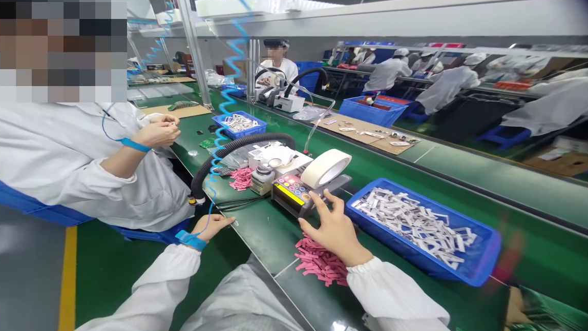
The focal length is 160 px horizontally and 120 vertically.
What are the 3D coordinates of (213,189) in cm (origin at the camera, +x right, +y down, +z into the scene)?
(-24.9, 10.0, 45.7)

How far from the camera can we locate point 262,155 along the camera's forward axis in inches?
17.76

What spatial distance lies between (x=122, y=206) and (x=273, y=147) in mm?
649

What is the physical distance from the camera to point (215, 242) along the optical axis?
929mm

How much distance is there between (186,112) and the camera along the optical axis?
92.2 centimetres

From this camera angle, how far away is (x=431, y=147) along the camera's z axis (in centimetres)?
96.2

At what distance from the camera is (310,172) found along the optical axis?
0.313m

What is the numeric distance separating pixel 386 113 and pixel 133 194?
2.216 meters

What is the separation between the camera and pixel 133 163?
35.4 cm

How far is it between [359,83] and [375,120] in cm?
400.9

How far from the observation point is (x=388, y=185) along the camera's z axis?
0.513 meters

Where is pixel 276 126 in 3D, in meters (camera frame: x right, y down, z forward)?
(-0.147, -0.416, 1.297)

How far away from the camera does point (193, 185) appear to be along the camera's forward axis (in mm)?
399

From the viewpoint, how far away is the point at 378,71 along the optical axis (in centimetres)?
333.3

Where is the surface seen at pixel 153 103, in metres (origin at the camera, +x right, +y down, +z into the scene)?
(-1.035, -0.620, 1.010)

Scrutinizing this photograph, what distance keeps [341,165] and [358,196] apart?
0.517 feet

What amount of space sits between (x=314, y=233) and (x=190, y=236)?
9.45 inches

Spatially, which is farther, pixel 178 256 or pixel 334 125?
pixel 334 125

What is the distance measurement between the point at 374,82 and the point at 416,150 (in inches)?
130.45
